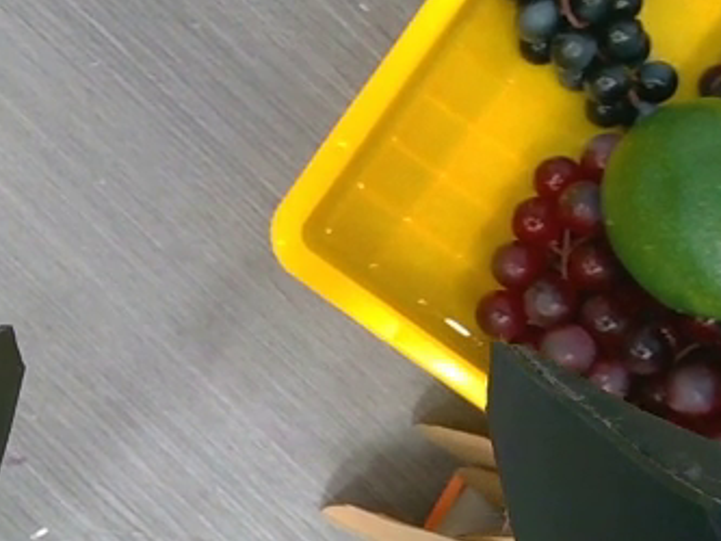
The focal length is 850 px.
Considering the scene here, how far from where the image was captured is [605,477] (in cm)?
10.3

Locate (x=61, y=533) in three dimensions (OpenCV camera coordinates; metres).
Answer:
(-0.137, 0.121, 0.378)

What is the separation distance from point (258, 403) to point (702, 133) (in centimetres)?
21.1

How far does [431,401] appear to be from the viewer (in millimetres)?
390

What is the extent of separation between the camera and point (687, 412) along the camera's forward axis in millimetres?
329

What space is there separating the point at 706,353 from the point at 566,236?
7.1cm

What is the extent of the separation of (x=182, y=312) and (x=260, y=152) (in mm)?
80

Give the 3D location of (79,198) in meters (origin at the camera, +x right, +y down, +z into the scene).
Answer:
(-0.127, -0.033, 0.372)

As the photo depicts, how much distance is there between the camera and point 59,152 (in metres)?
0.37

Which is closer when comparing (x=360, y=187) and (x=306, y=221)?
(x=306, y=221)

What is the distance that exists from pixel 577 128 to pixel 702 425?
13.6cm

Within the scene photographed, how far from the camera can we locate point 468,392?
0.33 metres

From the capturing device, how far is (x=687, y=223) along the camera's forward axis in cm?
29.1

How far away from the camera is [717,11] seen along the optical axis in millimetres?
391

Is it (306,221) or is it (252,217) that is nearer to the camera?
(306,221)

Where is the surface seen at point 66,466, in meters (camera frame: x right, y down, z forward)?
(-0.135, 0.090, 0.376)

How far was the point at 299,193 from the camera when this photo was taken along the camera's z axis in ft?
1.05

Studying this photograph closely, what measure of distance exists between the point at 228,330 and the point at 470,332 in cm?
10.8

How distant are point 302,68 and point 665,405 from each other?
0.21 metres

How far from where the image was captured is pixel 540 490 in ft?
0.41
